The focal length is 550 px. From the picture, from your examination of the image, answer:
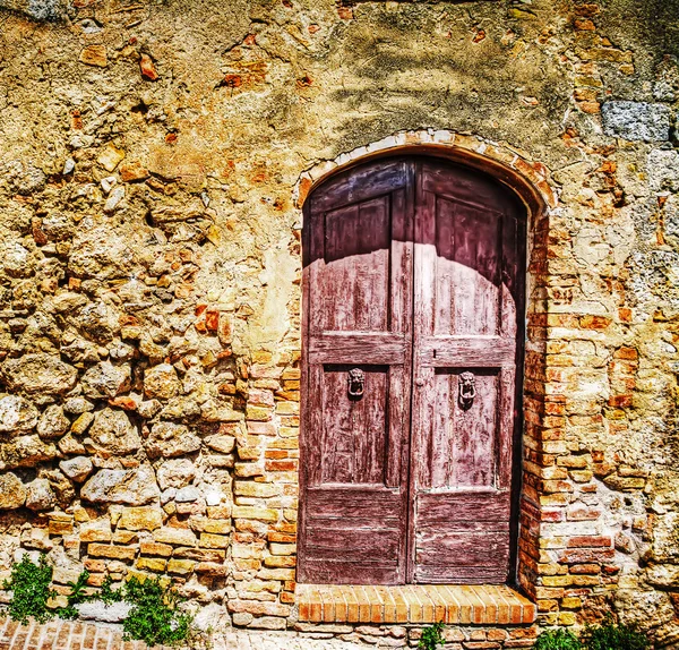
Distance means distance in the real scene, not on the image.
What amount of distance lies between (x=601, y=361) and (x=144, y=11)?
10.5 feet

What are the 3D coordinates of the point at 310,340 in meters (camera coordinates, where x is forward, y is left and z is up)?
(3.23, 0.17, -0.09)

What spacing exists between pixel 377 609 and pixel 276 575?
0.58 meters

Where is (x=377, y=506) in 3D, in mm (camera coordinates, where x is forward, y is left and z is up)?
(3283, -225, -1076)

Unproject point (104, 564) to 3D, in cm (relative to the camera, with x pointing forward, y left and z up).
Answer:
(304, 129, -131)

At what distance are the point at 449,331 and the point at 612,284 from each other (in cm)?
94

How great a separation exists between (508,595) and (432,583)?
44 cm

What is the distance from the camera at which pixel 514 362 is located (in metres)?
3.32

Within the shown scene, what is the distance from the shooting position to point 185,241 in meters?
3.06

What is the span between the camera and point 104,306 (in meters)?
3.05

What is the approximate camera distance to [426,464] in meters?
3.30

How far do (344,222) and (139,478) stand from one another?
1853 mm

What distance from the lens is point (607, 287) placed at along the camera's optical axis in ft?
10.3

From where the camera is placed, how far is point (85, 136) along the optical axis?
3074mm

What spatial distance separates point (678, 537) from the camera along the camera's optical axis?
3150mm

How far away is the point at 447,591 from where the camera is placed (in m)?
3.25

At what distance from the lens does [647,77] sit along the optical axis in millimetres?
3125

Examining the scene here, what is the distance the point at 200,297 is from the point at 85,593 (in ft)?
5.66
